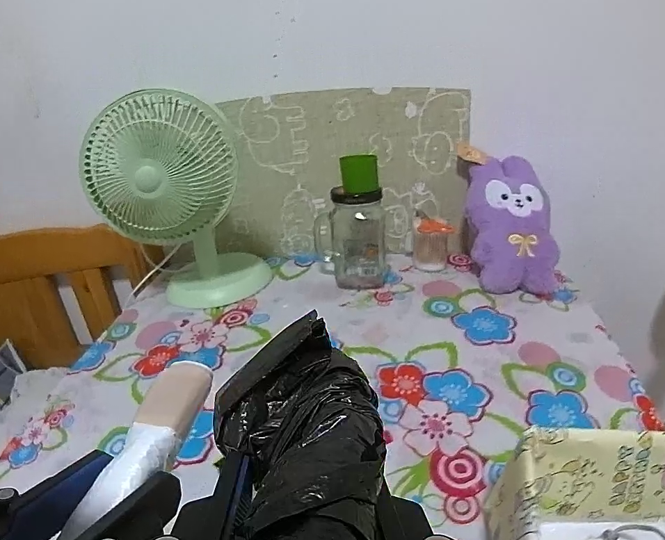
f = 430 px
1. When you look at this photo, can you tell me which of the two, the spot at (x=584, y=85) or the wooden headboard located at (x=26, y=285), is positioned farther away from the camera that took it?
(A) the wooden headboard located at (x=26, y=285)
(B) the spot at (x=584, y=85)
A
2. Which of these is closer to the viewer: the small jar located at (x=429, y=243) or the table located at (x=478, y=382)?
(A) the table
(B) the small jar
A
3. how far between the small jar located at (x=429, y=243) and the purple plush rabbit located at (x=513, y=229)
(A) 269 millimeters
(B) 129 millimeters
B
